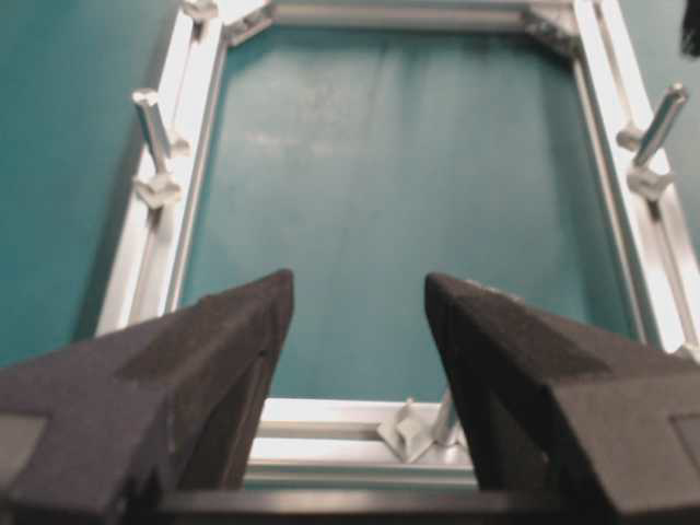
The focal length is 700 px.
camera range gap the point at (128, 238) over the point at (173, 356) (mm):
277
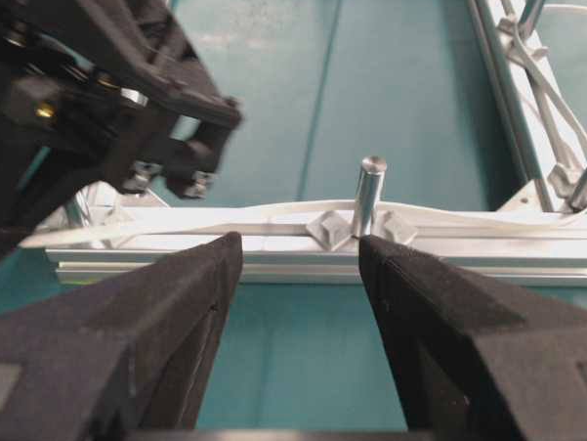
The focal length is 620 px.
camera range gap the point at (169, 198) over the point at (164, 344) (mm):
285
